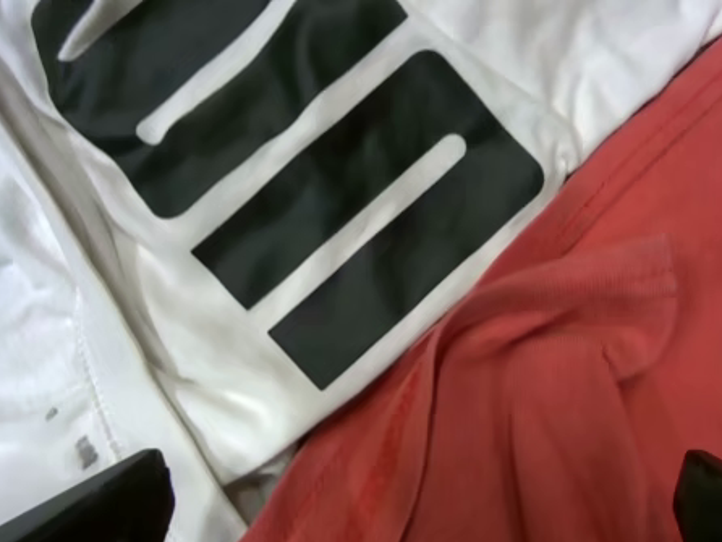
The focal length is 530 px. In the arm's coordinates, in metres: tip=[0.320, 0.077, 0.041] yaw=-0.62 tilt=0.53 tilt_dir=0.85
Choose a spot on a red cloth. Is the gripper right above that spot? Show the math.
Red cloth: pixel (489, 471)
Going straight down, the gripper lands at: (414, 435)
Error right in the image: about 0.020 m
Error up in the image: about -0.011 m
Image right, in the arm's axes = (cos(yaw), sin(yaw)) = (cos(-0.62), sin(-0.62)) = (0.814, -0.581)
Image up, in the arm's axes = (-sin(yaw), cos(yaw)) = (0.581, 0.814)
Move = error right * image right + error up * image up = 0.020 * (0.814, -0.581) + (-0.011) * (0.581, 0.814) = (0.010, -0.021) m
New position = tip + move = (0.320, 0.077) + (0.010, -0.021) = (0.330, 0.056) m
Length of the move = sqrt(0.010^2 + (-0.021)^2) = 0.023 m
Lined up (within 0.02 m)? 0.023 >= 0.02, so no
